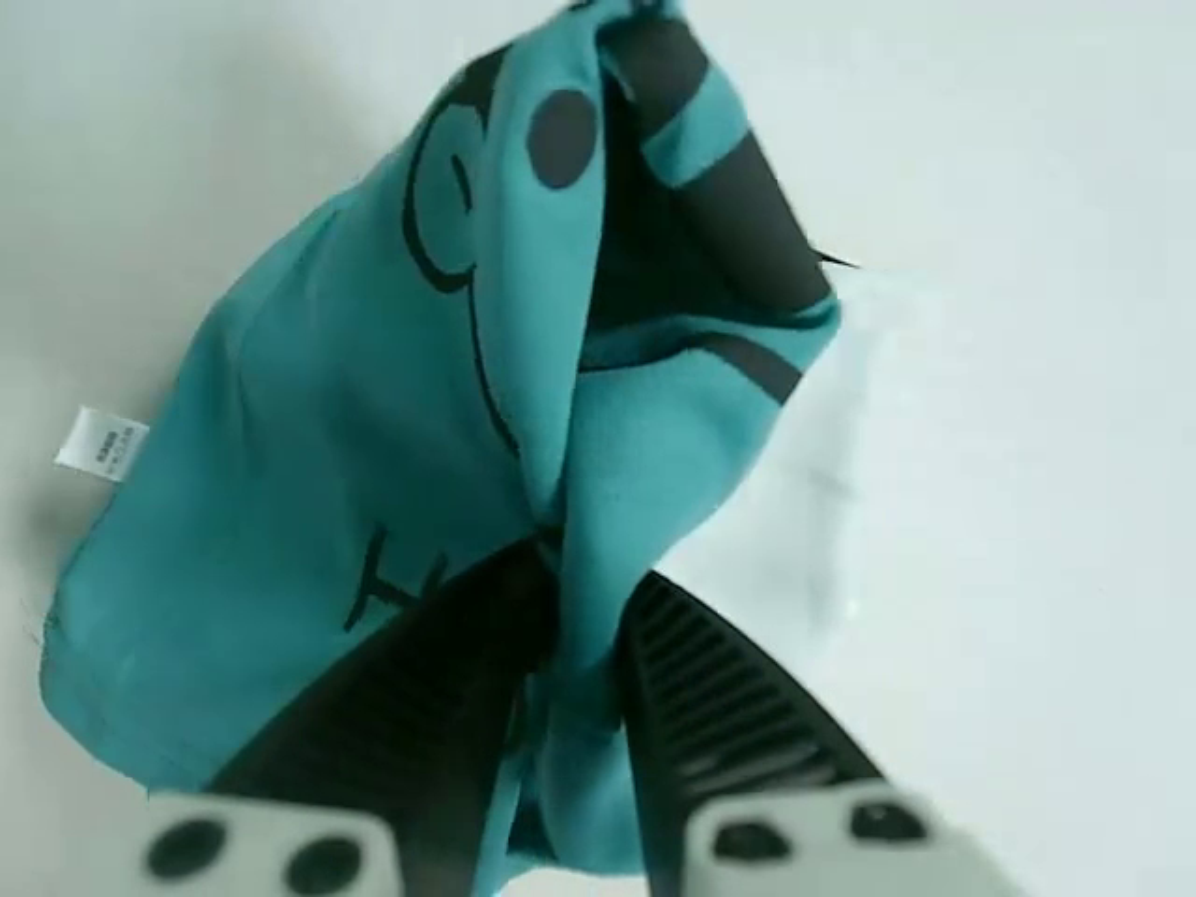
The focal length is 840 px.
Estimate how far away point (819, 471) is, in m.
0.23
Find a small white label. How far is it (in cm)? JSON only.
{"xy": [103, 445], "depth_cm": 22.5}
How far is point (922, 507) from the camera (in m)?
0.28
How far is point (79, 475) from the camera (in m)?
0.22
